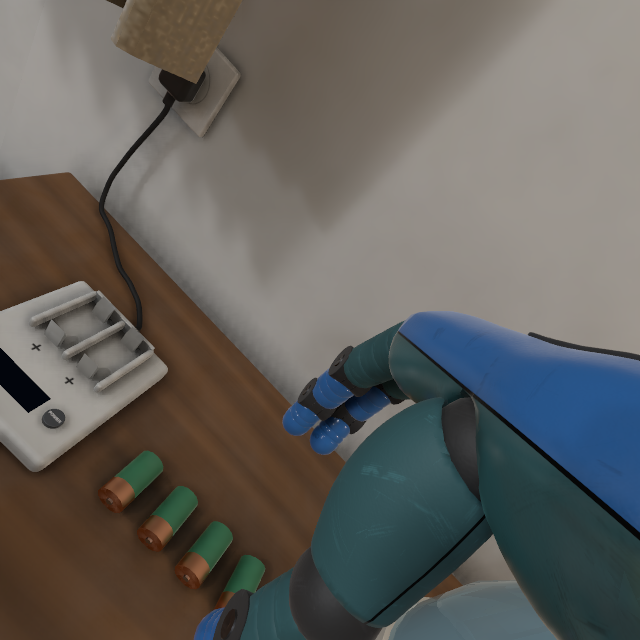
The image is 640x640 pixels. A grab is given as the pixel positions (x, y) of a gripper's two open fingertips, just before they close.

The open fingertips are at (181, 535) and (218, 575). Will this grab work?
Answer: Yes

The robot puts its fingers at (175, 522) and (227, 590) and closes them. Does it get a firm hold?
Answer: No

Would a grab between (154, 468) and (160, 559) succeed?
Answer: No

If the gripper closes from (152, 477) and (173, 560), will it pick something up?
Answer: No

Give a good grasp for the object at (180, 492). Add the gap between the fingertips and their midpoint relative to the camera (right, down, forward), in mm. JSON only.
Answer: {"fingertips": [[146, 499], [183, 539]], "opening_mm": 48, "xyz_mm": [-135, 174, 366]}

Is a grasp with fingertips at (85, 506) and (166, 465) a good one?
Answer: Yes

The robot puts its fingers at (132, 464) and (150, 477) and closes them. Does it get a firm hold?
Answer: No

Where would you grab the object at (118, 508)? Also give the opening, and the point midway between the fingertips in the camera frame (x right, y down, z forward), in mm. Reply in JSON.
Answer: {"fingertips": [[109, 463], [147, 503]], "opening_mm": 47, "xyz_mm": [-166, 142, 363]}

